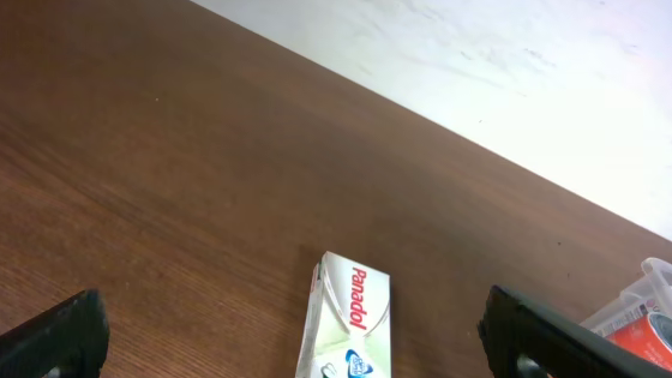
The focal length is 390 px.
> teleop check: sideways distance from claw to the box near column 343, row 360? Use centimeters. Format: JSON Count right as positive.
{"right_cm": 2.6}
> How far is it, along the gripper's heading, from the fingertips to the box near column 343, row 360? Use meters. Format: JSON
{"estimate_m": 0.081}
